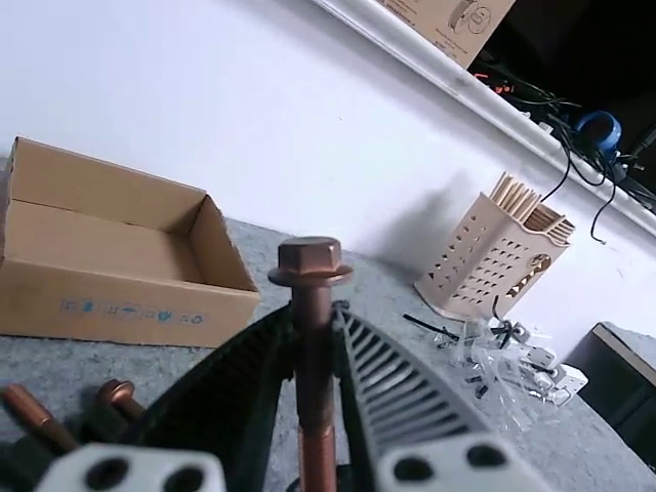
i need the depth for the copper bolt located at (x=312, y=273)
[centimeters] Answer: 11.5 centimeters
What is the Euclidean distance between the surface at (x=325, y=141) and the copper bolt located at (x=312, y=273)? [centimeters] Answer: 45.4 centimeters
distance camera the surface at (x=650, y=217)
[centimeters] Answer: 109.8 centimeters
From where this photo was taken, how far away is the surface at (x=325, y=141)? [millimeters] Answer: 549 millimeters
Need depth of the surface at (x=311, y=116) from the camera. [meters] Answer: 0.518 meters
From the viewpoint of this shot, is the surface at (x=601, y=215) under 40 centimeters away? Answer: no
